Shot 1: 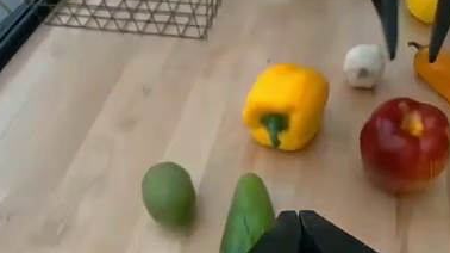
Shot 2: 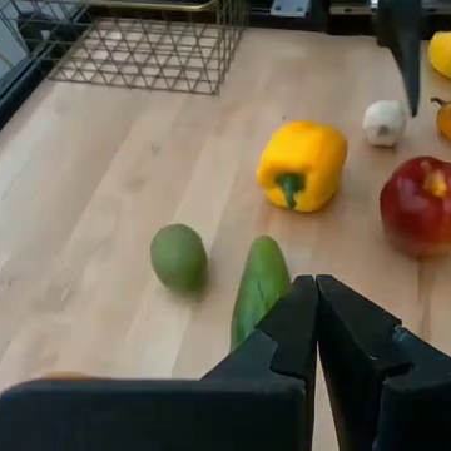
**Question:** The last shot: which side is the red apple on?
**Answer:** right

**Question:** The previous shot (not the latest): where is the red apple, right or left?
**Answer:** right

